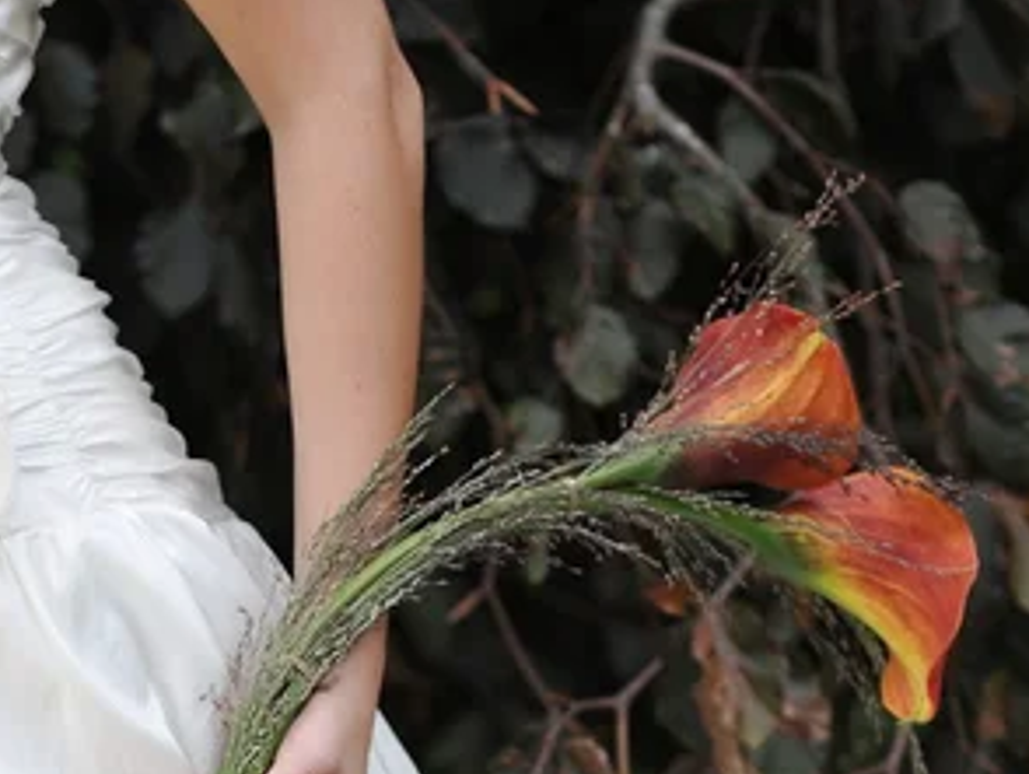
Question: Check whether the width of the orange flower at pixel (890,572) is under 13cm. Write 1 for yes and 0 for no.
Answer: 1

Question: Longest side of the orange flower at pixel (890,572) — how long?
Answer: It's 11cm long.

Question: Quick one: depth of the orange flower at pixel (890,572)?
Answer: It's about 191cm away.

